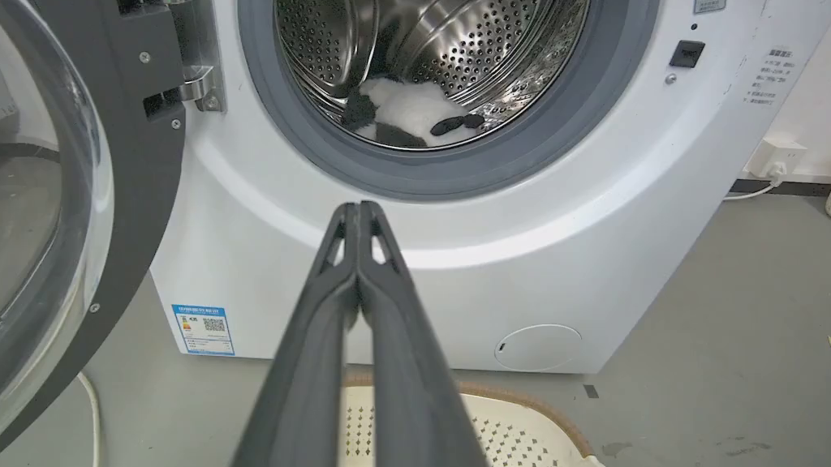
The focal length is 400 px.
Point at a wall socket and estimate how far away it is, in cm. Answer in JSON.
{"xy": [778, 150], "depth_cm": 96.0}
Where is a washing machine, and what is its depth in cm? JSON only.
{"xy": [158, 34], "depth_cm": 29.1}
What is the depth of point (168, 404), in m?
0.545
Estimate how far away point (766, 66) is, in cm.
33.0
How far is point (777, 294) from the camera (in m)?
0.766
